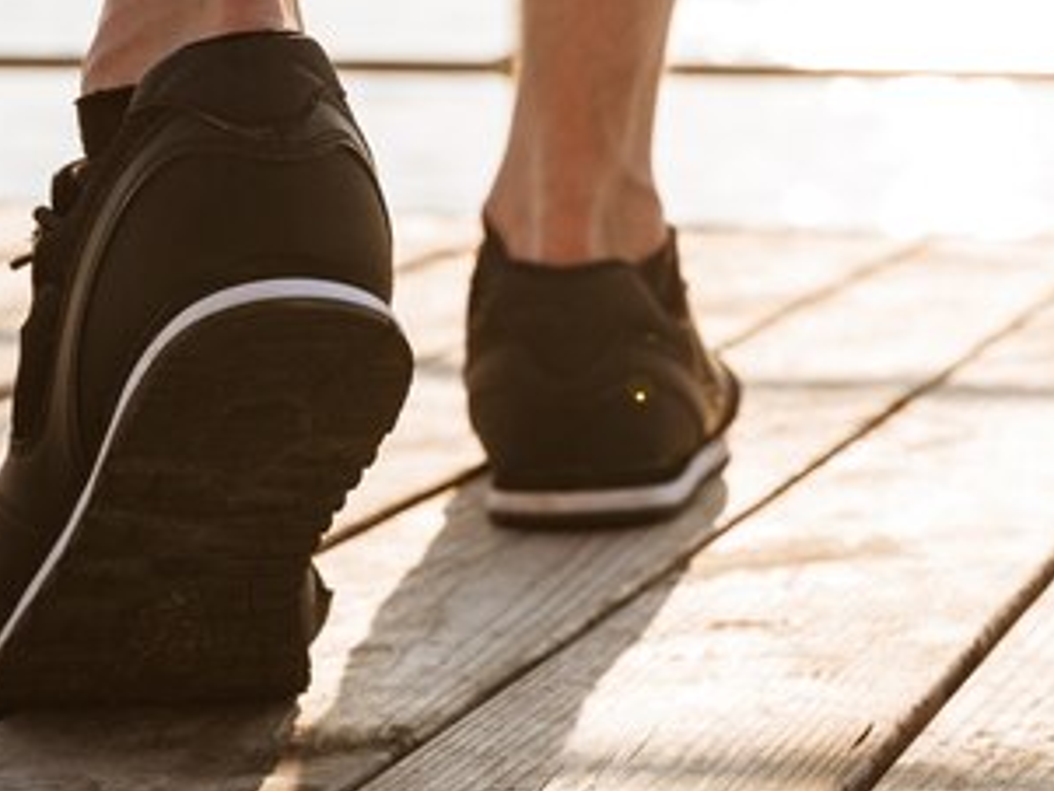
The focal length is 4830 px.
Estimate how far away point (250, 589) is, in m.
1.573
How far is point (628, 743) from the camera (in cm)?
158.1
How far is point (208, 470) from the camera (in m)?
1.513
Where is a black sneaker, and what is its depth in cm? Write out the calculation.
Location: (190, 390)
Edges: (99, 698), (281, 33)
Size in the image = √((281 − 99)² + (698 − 33)²) = 689 px
True size ≈ 22.0 cm
Distance = focal length × true size / size in the image = 4830 × 22.0 / 689 = 154.2 cm
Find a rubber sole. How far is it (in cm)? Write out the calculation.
Location: (208, 512)
Edges: (71, 701), (358, 306)
Size in the image = √((358 − 71)² + (701 − 306)²) = 488 px
True size ≈ 15.5 cm
Distance = focal length × true size / size in the image = 4830 × 15.5 / 488 = 153.4 cm
